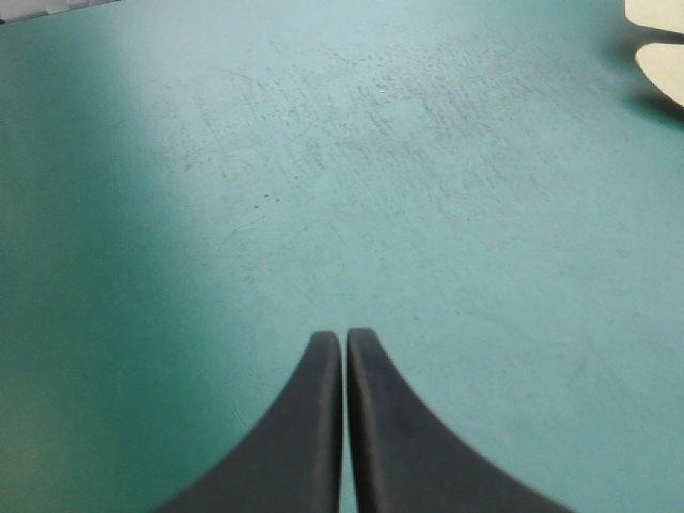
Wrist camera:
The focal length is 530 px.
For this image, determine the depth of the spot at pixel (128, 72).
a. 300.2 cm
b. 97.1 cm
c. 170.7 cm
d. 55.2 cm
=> d. 55.2 cm
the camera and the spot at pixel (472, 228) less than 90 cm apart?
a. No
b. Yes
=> b. Yes
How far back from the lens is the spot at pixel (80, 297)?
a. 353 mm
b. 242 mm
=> a. 353 mm
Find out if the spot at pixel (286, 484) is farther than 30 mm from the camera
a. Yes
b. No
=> a. Yes
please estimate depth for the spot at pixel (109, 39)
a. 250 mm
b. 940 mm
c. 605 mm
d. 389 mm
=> c. 605 mm
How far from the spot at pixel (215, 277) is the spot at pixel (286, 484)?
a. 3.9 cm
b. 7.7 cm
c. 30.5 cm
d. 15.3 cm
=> c. 30.5 cm
